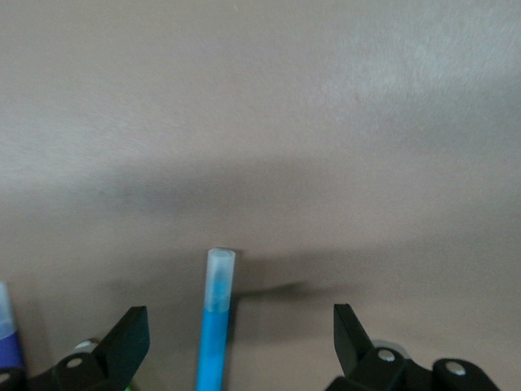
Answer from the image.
what is distance of the blue marker at pixel (221, 260) to the camera
Roughly is fine. Tell me briefly.
Depth: 18 centimetres.
Report the horizontal and vertical correction that brings the gripper in line with the blue marker at pixel (221, 260). Roughly is fine. Answer in a sentence.
Correction is 1 centimetre left and 2 centimetres up.
